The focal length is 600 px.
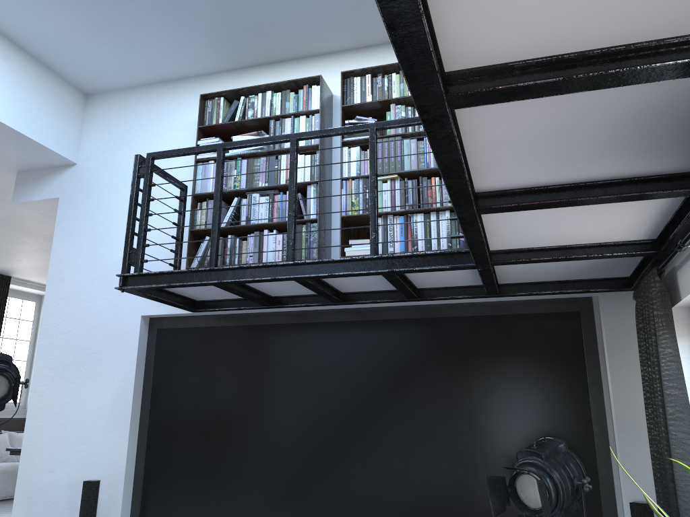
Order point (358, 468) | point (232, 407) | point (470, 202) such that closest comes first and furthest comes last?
point (470, 202)
point (358, 468)
point (232, 407)

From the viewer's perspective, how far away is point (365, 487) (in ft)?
13.1

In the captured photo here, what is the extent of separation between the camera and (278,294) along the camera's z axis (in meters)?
4.30

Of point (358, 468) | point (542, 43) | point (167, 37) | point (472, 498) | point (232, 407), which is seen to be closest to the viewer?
point (542, 43)

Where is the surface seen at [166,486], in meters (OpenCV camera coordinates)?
(-1.32, 1.86, 4.41)

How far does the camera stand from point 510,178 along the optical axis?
217 centimetres

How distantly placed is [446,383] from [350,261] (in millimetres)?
1267

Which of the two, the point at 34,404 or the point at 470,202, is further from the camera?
the point at 34,404

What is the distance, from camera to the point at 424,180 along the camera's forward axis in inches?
161

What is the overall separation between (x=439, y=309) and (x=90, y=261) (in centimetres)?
295

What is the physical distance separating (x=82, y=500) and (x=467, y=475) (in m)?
2.67

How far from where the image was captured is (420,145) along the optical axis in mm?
4152

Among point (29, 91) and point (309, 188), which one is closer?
point (309, 188)

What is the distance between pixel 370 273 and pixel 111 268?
2.65 metres

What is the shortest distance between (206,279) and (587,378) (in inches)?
97.4

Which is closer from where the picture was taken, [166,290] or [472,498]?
[472,498]

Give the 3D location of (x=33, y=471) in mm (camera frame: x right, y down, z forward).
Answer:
(-2416, 1839, 4628)

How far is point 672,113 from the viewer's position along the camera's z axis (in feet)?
5.60

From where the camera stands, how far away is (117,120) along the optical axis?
5.39 meters

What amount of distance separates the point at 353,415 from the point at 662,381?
204 centimetres

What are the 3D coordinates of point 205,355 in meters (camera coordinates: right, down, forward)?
(-1.08, 0.93, 4.61)

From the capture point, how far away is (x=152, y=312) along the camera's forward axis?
15.5 feet

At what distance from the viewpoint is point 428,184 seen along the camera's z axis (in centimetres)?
408
